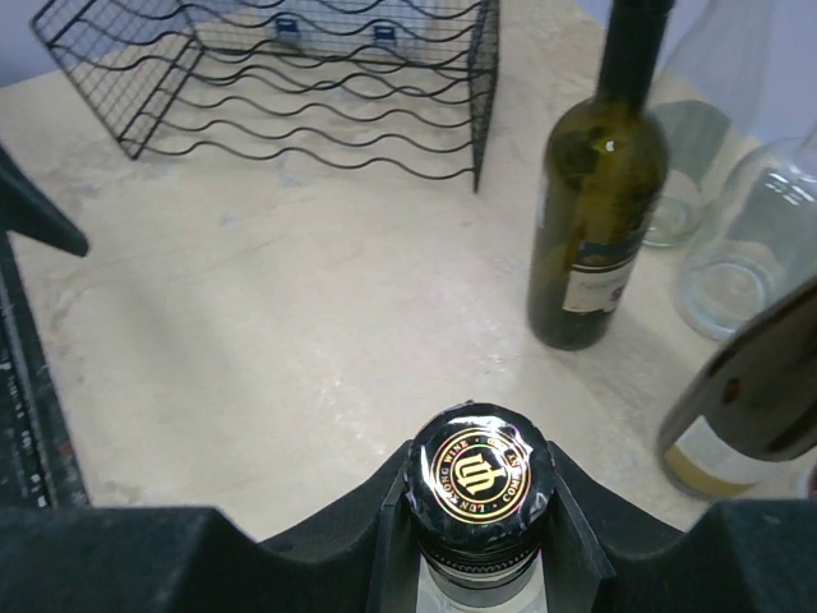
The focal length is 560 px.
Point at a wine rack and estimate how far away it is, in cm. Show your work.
Location: (346, 82)
Endpoints: (81, 94), (494, 94)
Span in pixels = 494 - 81 = 413 px
Physical span ≈ 48.0 cm
Depth = focal length · physical span / span in pixels = 560 · 48.0 / 413 = 65.1 cm
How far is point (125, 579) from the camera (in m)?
0.030
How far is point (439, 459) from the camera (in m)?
0.103
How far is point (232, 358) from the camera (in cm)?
46.0
